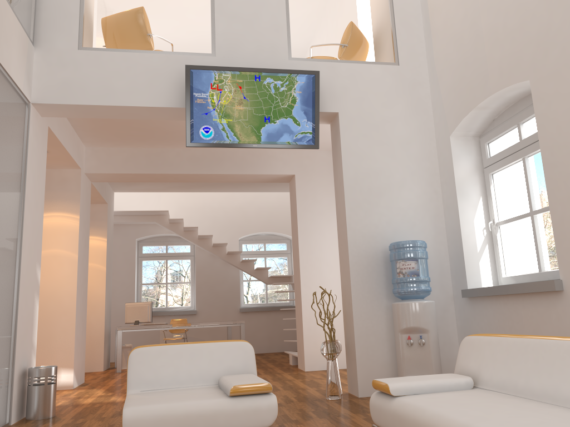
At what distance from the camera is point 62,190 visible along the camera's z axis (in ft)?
22.7

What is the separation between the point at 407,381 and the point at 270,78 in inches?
133

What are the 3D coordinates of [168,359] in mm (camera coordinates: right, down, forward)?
(-828, 1042, 3521)

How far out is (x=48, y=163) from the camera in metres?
6.73

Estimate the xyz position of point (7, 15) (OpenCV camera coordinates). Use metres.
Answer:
(-2.40, -1.72, 4.27)

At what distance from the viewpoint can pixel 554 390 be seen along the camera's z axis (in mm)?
2331

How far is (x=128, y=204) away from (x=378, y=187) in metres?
7.36

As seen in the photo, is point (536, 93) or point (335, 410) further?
point (335, 410)

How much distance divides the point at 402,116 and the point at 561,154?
2139 mm

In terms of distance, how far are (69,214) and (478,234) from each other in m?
5.32

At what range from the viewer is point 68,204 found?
6.91 meters

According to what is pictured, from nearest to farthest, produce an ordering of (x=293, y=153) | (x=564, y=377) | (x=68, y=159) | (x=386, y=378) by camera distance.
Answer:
(x=564, y=377) → (x=386, y=378) → (x=68, y=159) → (x=293, y=153)

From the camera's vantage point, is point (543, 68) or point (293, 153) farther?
point (293, 153)

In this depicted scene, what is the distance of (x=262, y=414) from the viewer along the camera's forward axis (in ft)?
9.82

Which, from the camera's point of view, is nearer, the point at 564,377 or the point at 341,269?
the point at 564,377

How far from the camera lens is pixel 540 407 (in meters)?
2.25

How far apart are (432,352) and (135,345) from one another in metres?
7.66

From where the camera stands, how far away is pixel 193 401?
2955mm

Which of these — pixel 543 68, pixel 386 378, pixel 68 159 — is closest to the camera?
pixel 386 378

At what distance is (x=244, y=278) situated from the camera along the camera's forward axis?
1335 centimetres

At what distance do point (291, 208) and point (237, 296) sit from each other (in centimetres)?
383

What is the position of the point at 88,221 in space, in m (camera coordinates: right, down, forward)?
(-2.98, 0.11, 7.51)

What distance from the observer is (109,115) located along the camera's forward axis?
526 centimetres
